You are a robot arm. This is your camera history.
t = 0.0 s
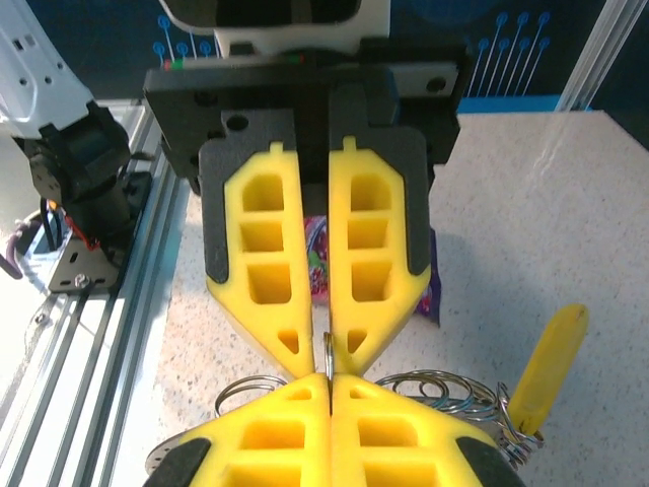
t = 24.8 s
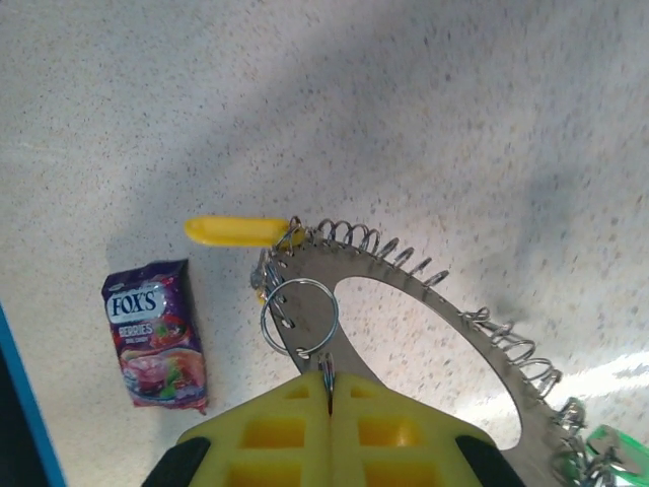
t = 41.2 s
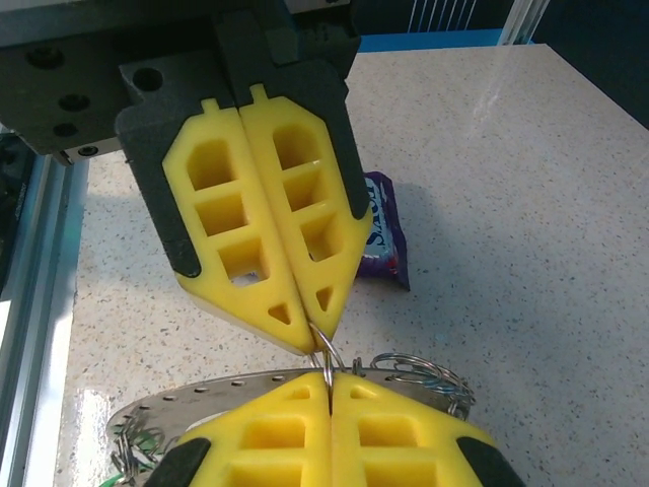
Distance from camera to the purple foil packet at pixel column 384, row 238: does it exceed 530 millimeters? no
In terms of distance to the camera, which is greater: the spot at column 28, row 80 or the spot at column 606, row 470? That would be the spot at column 606, row 470.
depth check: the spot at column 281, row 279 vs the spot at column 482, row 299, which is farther It's the spot at column 482, row 299.
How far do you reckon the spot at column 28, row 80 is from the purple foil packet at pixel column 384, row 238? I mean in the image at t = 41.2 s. Best guess: 287 millimeters.
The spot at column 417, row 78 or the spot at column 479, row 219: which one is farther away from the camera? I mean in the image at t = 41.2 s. The farther one is the spot at column 417, row 78.
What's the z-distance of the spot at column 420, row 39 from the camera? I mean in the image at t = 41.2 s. 667 millimeters.
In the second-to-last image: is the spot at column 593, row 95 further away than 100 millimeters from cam yes
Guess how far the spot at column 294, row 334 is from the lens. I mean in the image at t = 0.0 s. Estimated at 99 millimeters.
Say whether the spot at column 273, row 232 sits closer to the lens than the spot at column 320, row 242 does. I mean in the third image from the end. yes
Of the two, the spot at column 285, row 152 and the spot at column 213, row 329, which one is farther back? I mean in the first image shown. The spot at column 213, row 329 is the more distant one.
